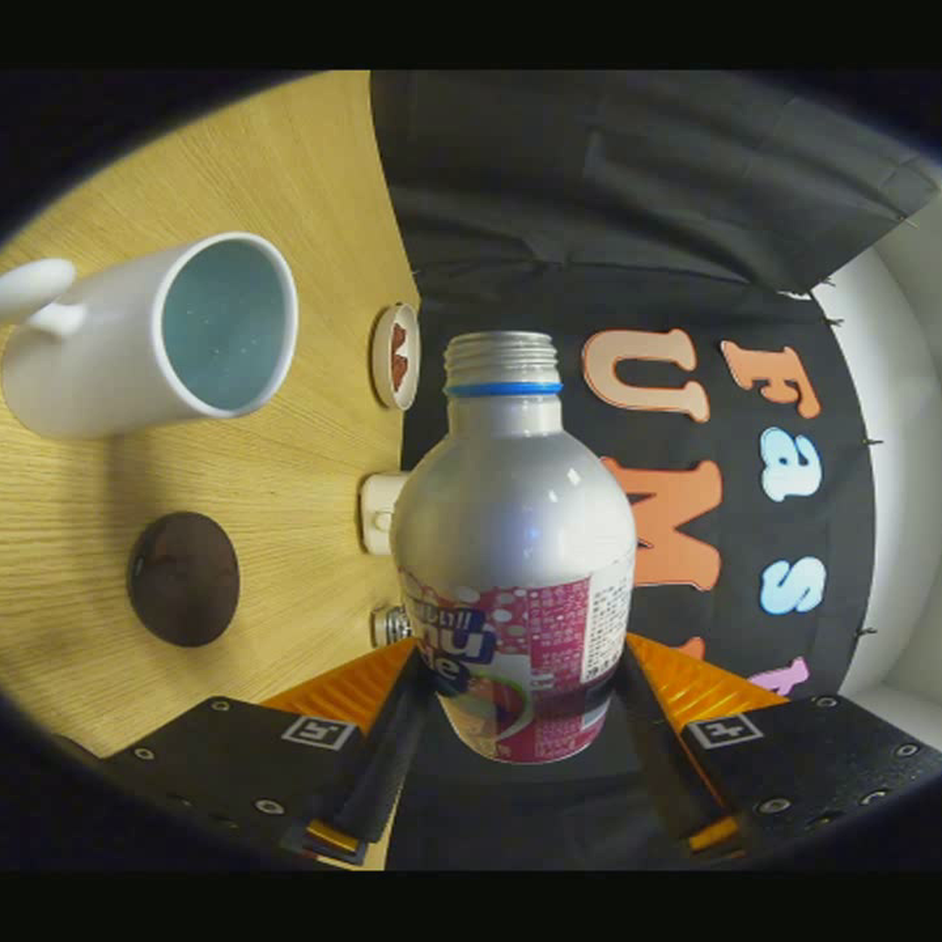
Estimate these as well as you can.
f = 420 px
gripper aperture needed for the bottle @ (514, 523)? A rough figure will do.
6 cm

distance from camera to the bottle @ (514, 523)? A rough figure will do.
9 cm

